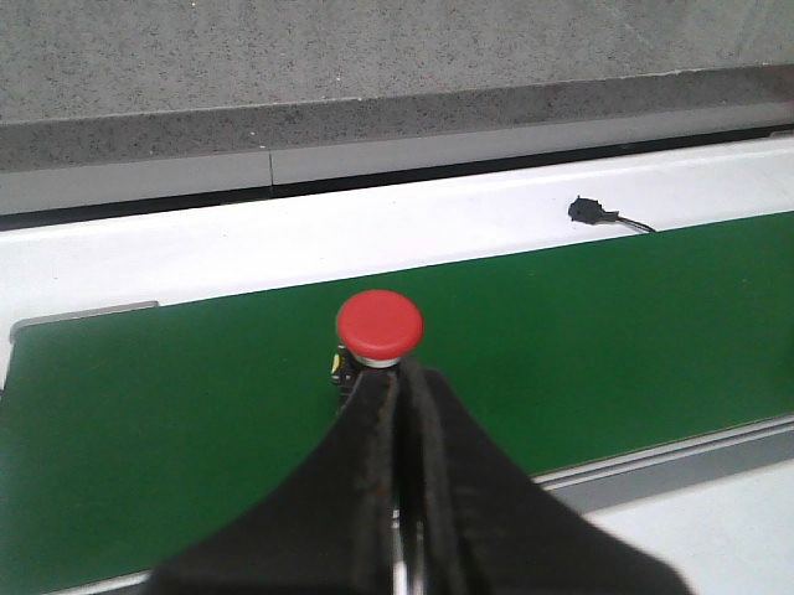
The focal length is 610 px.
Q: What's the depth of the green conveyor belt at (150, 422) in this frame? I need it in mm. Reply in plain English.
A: The z-distance from the camera to the green conveyor belt at (150, 422) is 310 mm.
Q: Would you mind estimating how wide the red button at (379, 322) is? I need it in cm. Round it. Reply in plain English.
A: Edge to edge, the red button at (379, 322) spans 4 cm.
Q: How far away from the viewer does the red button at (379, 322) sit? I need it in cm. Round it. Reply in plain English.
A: From the lens, the red button at (379, 322) is about 25 cm away.
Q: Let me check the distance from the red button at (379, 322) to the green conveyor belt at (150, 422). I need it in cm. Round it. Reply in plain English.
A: The vector from the red button at (379, 322) to the green conveyor belt at (150, 422) has a length of 14 cm.
